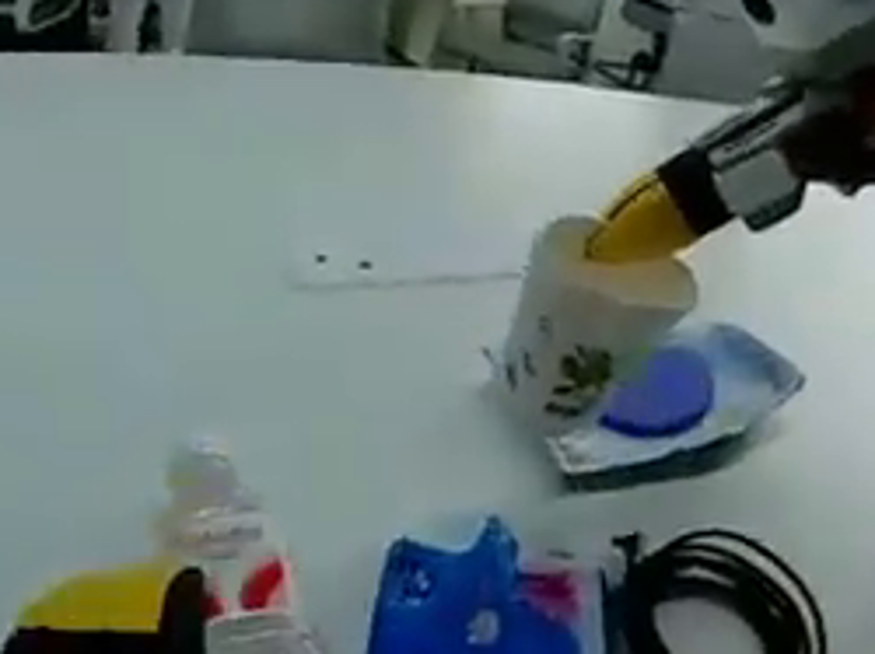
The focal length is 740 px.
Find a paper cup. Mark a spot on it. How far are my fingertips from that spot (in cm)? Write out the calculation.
Where the fingertips would meet: pixel (529, 533), depth ≈ 12.4 cm
Paper cup: pixel (586, 327), depth ≈ 29.3 cm
Forward = object depth − fingertip depth = 29.3 − 12.4 = 16.9 cm
Right of the fingertips ≈ 1.9 cm
Down from the fingertips ≈ -2.0 cm
Total distance = √(forward² + right² + down²) = √(16.9² + 1.9² + (-2.0)²) = 17.1 cm
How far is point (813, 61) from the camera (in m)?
0.29
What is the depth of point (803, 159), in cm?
29.3
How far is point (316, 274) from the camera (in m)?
0.54
